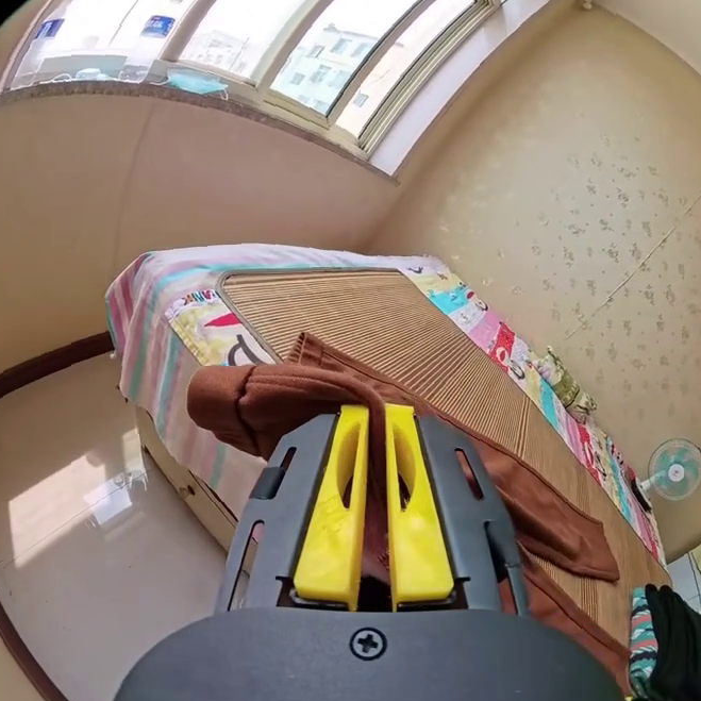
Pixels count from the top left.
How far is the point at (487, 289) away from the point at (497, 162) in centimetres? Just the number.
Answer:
94.1
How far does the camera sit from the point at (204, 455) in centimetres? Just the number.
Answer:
48.4
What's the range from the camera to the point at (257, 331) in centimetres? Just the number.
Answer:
53.7
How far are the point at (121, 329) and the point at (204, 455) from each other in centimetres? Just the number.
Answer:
34.4
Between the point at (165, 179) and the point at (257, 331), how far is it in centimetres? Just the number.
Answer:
83.8
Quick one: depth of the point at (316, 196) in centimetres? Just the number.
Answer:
154.4
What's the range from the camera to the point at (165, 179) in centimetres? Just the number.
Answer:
87.7
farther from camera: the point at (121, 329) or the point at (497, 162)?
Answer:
point at (497, 162)
